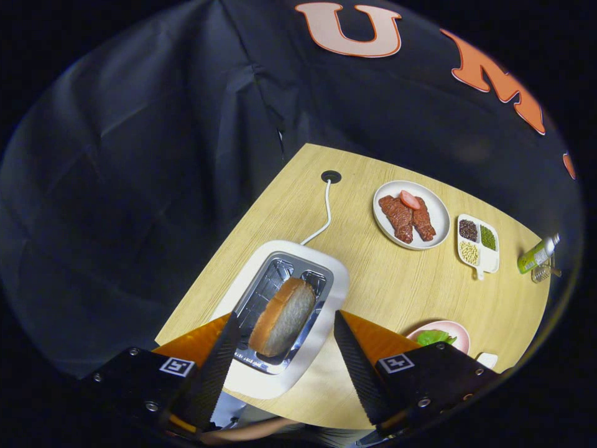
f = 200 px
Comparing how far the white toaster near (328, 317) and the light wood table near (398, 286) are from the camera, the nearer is the white toaster.
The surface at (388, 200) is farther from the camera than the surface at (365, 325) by 0.341 metres.
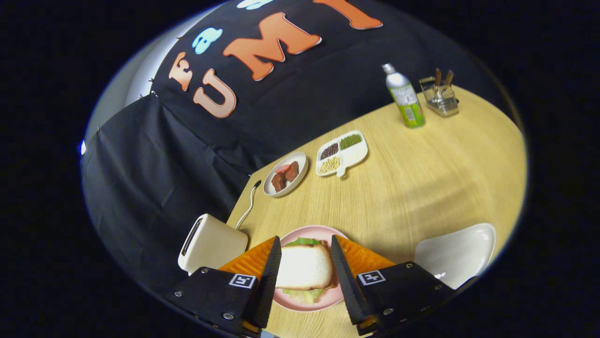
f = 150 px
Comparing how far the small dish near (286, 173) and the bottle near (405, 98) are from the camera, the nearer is the bottle.
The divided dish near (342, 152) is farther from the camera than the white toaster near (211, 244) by 0.114 metres.
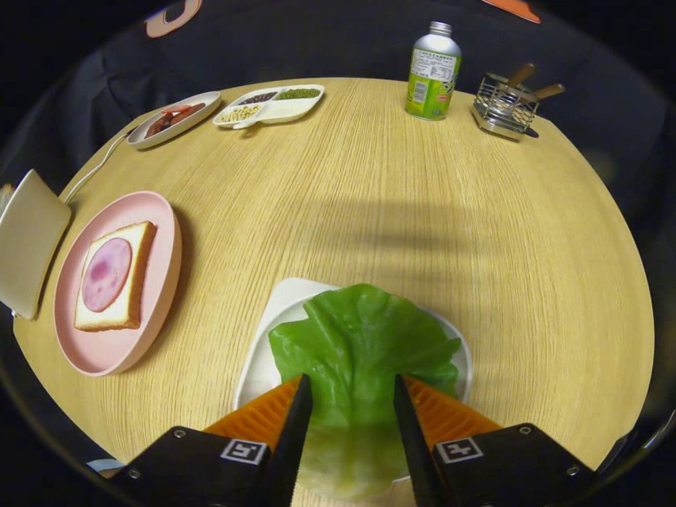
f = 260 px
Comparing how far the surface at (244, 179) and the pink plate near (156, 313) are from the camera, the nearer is the pink plate near (156, 313).
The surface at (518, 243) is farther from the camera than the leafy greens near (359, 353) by 0.057 metres.
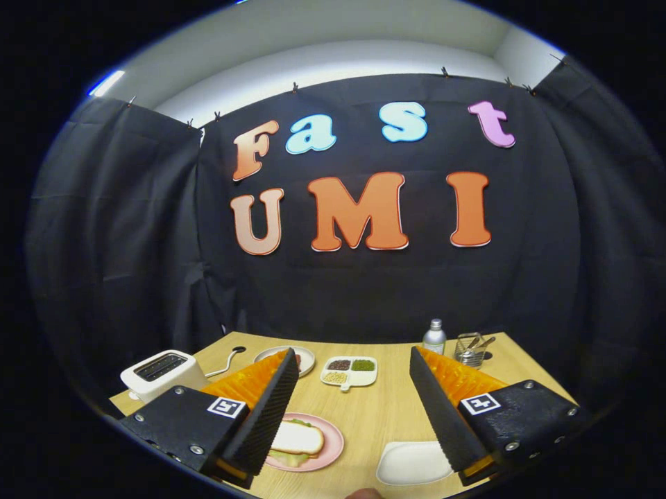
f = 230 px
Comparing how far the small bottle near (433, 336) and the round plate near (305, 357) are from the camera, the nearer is the small bottle.
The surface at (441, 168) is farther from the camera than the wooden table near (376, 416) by 0.400 metres.
